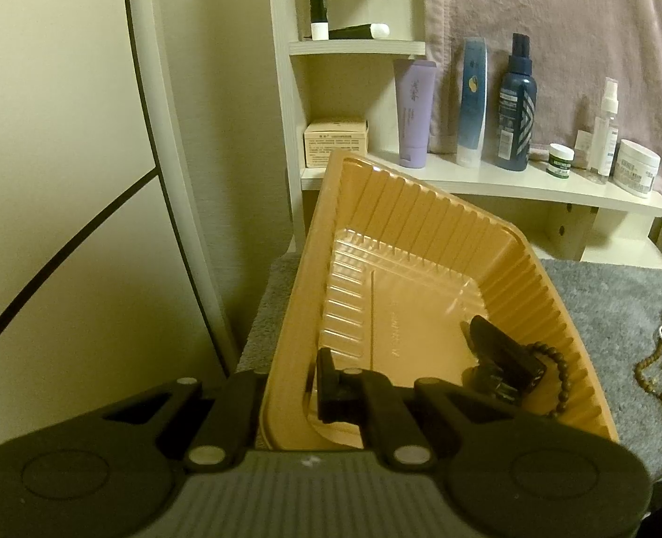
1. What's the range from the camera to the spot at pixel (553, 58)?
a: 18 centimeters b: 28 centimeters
b
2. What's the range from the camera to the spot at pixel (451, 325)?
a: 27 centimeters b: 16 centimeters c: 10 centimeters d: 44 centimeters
a
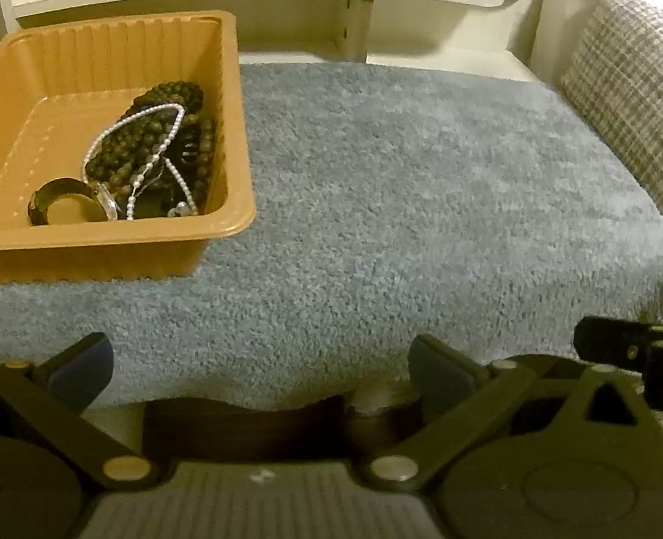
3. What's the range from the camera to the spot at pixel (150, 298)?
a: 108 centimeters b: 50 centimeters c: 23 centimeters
c
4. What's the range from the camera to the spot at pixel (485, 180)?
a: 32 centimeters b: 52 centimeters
a
